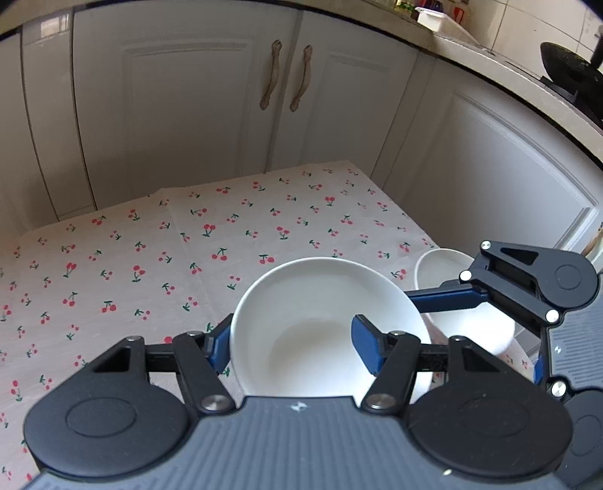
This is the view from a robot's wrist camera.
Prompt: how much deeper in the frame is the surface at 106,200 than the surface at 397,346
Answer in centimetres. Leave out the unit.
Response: 34.4

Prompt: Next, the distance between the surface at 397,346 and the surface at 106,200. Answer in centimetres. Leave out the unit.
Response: 54.3

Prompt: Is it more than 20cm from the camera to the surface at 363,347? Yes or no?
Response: No

